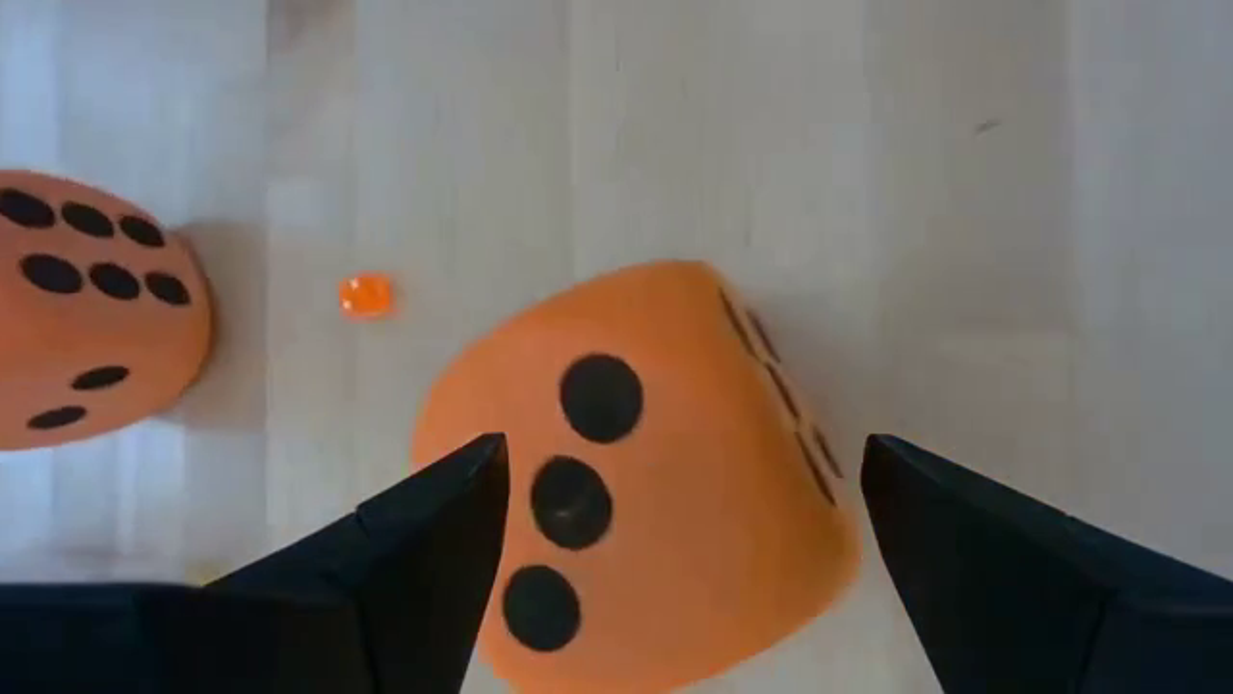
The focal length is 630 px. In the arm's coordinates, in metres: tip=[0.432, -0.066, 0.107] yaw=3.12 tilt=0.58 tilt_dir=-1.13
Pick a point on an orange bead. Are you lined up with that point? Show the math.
Orange bead: pixel (367, 292)
Going straight down, the gripper lands at: (682, 462)
Offset right in the image ~ -0.133 m
Offset up in the image ~ 0.063 m
Image right, in the arm's axes = (cos(yaw), sin(yaw)) = (cos(3.12), sin(3.12)) = (-1.000, 0.022)
Image up, in the arm's axes = (-sin(yaw), cos(yaw)) = (-0.022, -1.000)
Move = offset right * image right + offset up * image up = -0.133 * (-1.000, 0.022) + 0.063 * (-0.022, -1.000) = (0.132, -0.066) m
Target = tip + move = (0.432, -0.066) + (0.132, -0.066) = (0.564, -0.132) m
Distance to move = sqrt(0.132**2 + (-0.066)**2) = 0.148 m
Lined up (within 0.02 m)? 0.148 >= 0.02, so no
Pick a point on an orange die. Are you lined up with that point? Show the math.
Orange die: pixel (104, 295)
Going straight down, the gripper lands at: (682, 462)
Offset right in the image ~ -0.198 m
Offset up in the image ~ 0.055 m
Image right, in the arm's axes = (cos(yaw), sin(yaw)) = (cos(3.12), sin(3.12)) = (-1.000, 0.022)
Image up, in the arm's axes = (-sin(yaw), cos(yaw)) = (-0.022, -1.000)
Move = offset right * image right + offset up * image up = -0.198 * (-1.000, 0.022) + 0.055 * (-0.022, -1.000) = (0.197, -0.059) m
Target = tip + move = (0.432, -0.066) + (0.197, -0.059) = (0.629, -0.125) m
Distance to move = sqrt(0.197**2 + (-0.059)**2) = 0.206 m
Lined up (within 0.02 m)? 0.206 >= 0.02, so no
